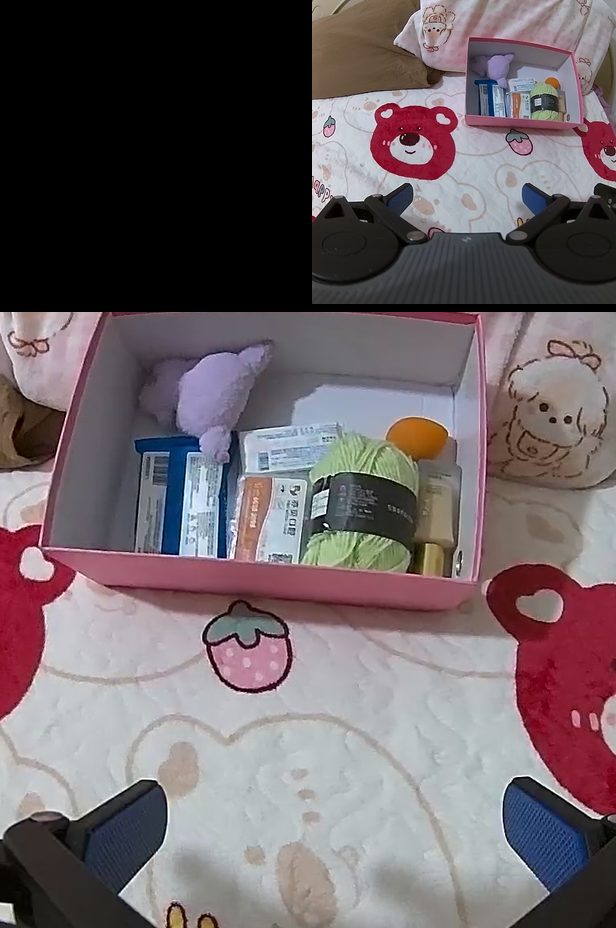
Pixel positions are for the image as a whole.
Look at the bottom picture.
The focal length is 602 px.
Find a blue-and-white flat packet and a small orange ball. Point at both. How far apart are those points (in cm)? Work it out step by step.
Blue-and-white flat packet: at (182, 496), depth ≈ 42.2 cm
Small orange ball: at (416, 435), depth ≈ 41.3 cm
Gap across the image ≈ 17.8 cm
Depth gap = 42.2 − 41.3 = 0.9 cm
Straight-line distance = √(gap across the image² + depth gap²) = √(17.8² + 0.9²) = 17.8 cm
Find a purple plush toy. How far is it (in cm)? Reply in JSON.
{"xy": [213, 395], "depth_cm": 40.4}
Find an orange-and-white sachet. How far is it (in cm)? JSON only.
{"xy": [271, 521], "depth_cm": 40.7}
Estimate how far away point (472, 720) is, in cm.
37.6
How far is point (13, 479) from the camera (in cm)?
47.4
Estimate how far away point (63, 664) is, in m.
0.387
